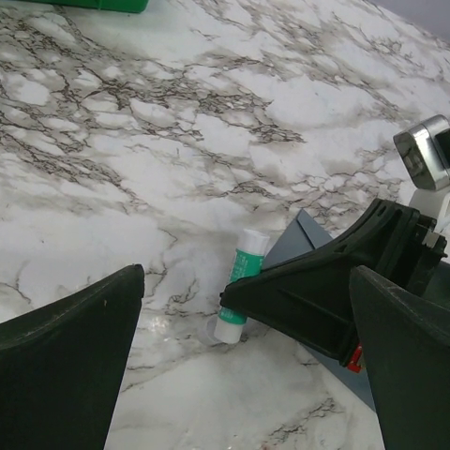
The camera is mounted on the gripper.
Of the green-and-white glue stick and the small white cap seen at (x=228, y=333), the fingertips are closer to the green-and-white glue stick.
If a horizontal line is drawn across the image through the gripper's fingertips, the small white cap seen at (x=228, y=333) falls below it.
